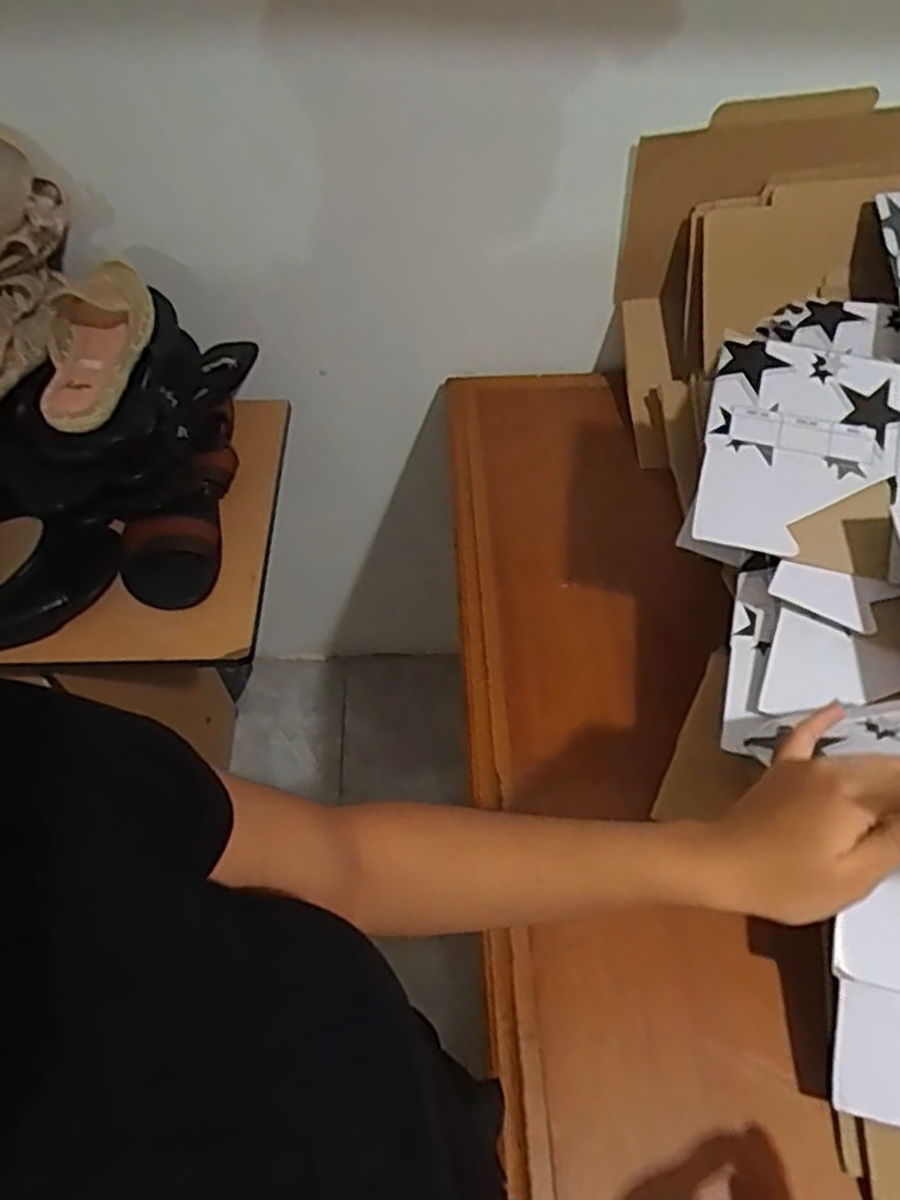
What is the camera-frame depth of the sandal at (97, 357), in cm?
74.3
